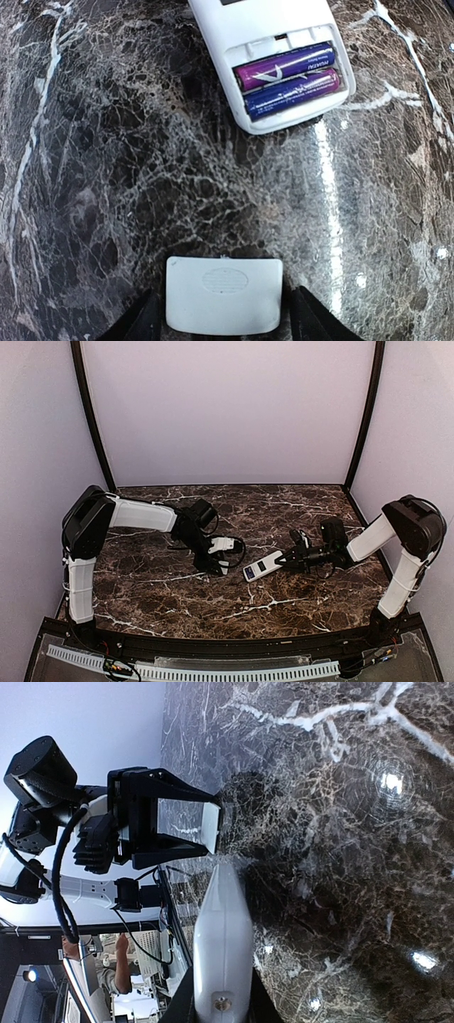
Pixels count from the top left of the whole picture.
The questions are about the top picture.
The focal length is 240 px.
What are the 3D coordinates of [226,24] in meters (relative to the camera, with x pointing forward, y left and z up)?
(0.075, -0.002, 0.051)

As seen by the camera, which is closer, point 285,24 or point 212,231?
point 285,24

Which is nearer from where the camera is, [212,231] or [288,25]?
[288,25]

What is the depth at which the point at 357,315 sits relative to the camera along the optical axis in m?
0.096

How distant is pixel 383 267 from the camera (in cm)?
9.9

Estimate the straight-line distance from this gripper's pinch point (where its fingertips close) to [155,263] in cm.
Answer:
3.4

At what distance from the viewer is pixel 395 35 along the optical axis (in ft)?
0.383

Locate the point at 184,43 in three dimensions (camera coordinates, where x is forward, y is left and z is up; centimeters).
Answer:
(11.1, 1.9, 6.5)

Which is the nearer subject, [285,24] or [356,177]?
[285,24]

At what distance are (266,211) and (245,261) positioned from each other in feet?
0.075

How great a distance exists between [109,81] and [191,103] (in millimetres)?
45

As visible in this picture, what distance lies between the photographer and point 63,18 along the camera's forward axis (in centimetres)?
11.4

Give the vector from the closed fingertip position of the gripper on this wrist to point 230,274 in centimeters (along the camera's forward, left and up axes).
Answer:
(0.0, -0.1, 1.3)

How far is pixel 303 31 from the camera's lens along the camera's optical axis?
0.080m

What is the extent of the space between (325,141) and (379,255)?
6.4 cm

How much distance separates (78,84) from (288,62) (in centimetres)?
10.4

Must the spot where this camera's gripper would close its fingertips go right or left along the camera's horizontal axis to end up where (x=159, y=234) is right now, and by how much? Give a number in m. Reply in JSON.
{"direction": "left", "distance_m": 0.029}

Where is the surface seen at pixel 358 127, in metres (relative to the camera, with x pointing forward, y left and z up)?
(0.107, -0.069, 0.022)

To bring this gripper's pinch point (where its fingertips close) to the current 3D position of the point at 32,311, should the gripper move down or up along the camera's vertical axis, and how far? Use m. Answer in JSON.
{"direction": "down", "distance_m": 0.024}

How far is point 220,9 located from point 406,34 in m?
0.144

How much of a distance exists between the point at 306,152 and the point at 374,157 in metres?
0.039

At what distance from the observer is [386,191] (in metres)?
0.104

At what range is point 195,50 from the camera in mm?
111

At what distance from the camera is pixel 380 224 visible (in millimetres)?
102

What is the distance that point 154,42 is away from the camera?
0.364 feet
